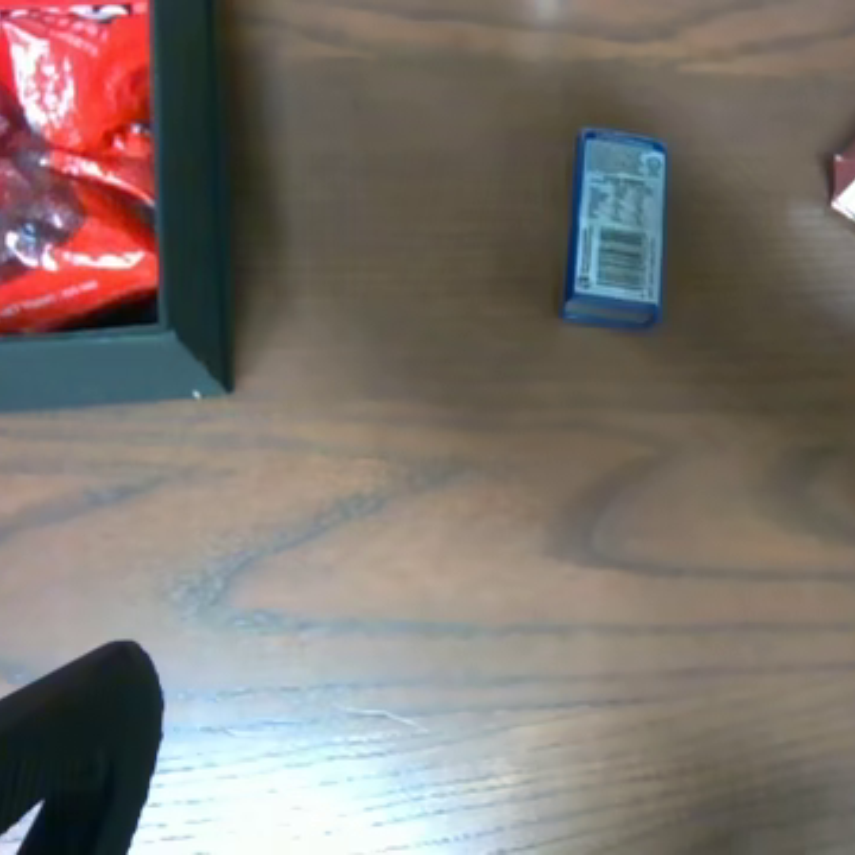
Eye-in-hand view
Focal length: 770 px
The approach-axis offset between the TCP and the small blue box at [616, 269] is 234 millimetres.
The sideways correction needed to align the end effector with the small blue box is 32 millimetres right.
